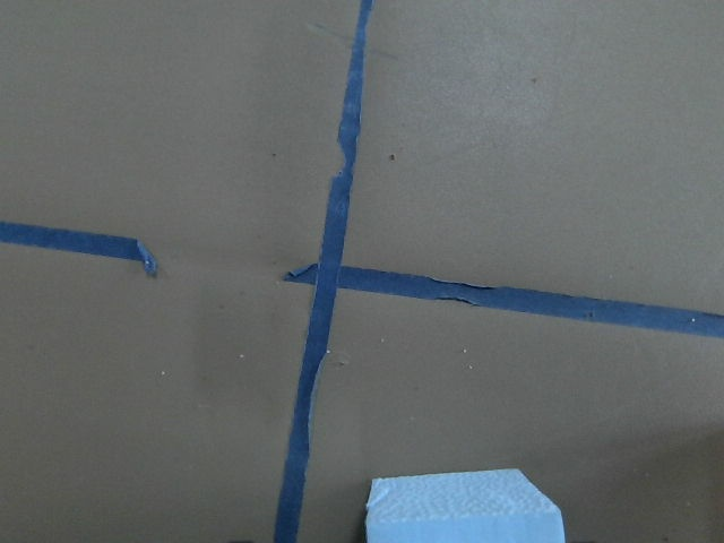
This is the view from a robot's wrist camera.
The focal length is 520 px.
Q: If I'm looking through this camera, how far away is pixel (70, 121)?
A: approx. 252 mm
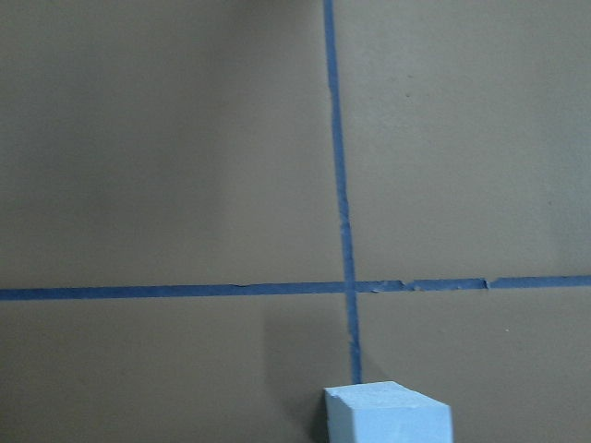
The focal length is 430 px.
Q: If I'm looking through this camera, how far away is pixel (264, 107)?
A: approx. 434 mm
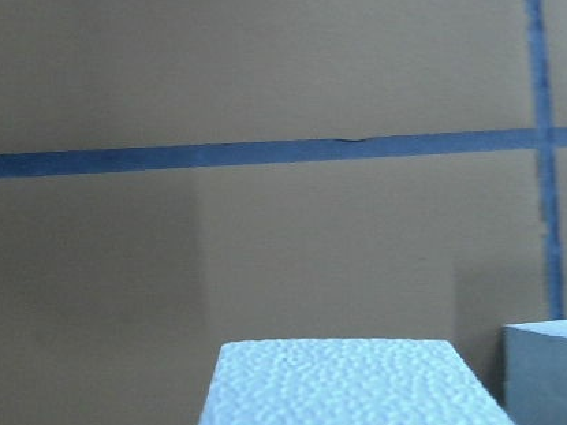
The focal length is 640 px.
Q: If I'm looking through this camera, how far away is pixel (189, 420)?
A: approx. 274 mm
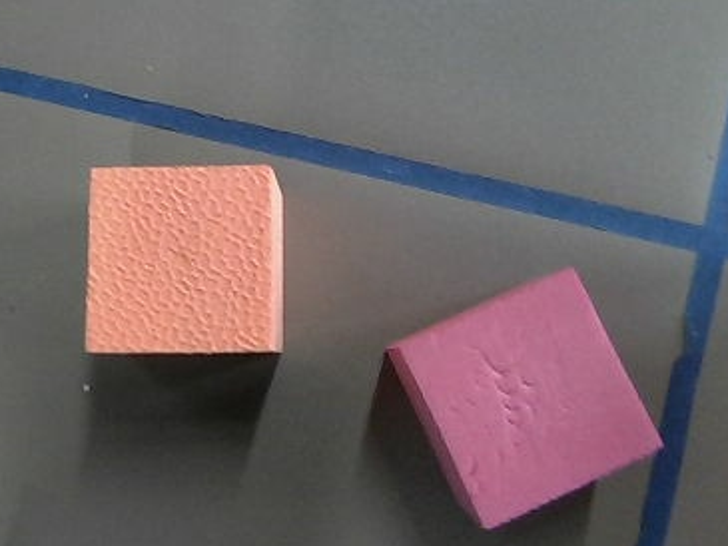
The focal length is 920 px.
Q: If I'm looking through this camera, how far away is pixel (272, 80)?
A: approx. 355 mm
